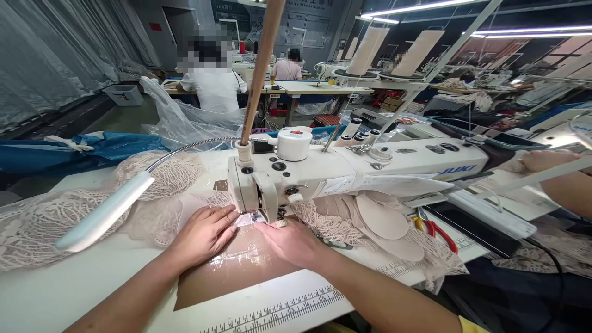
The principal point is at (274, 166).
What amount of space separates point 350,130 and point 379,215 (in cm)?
33.2

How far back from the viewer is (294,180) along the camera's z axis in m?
0.16

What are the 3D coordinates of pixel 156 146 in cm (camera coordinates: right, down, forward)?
(-37.7, -8.6, 46.1)

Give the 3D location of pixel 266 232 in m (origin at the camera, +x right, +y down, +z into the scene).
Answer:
(-0.014, 0.157, 0.262)

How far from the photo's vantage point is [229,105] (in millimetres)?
993

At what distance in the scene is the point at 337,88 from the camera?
149.4 centimetres

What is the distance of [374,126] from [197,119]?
0.76 m

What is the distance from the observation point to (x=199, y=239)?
23.9cm

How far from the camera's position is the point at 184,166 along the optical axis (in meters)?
0.40

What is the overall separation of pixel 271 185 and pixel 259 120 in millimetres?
1999

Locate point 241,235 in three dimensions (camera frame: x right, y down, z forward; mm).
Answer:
(-67, 185, 291)

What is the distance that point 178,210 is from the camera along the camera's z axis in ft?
0.94

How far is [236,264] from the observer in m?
0.25

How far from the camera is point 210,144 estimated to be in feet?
1.57

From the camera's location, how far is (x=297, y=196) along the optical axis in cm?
14.7

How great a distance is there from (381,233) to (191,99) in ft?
5.99
